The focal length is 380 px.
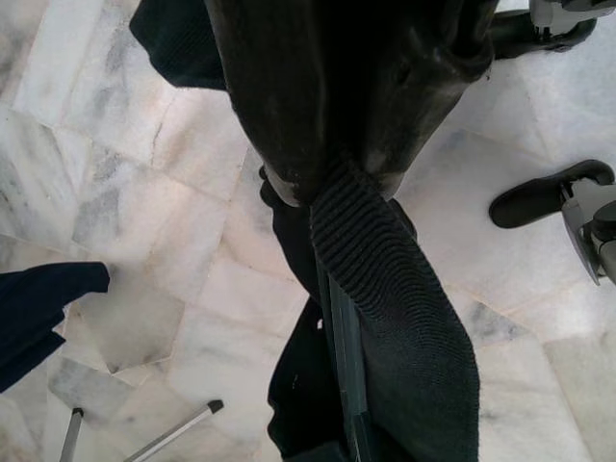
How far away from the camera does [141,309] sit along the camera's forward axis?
0.960 m

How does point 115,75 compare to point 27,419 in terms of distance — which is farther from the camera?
point 27,419

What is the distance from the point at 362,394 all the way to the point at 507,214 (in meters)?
0.661

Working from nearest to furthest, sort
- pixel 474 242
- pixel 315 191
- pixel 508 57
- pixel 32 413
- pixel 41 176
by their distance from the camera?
pixel 315 191
pixel 508 57
pixel 474 242
pixel 41 176
pixel 32 413

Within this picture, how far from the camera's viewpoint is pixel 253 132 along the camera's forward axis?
2.56 inches

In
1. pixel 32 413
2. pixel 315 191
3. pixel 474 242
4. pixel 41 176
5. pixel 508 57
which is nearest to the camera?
pixel 315 191

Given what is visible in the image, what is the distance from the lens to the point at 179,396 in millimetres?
1009

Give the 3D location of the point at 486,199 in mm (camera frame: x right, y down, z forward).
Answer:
(324, -71, 692)

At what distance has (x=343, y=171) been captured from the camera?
0.224 ft

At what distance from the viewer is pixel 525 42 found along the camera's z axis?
579 millimetres

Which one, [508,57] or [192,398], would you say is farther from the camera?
[192,398]

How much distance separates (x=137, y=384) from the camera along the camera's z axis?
1.029m

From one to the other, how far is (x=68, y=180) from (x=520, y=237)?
100.0cm

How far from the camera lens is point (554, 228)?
0.678 metres

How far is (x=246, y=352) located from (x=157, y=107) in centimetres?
59.4

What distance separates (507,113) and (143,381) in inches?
41.34

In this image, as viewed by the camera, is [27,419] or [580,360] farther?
[27,419]

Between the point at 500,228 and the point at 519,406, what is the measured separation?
15.62 inches

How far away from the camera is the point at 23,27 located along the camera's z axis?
0.844m

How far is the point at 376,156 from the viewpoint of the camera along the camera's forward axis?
0.227ft

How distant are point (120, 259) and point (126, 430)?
0.521 meters

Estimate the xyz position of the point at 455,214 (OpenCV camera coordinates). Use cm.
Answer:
(27.6, -4.6, 71.4)

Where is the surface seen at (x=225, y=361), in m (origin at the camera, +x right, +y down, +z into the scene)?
(-0.203, 0.304, 0.947)
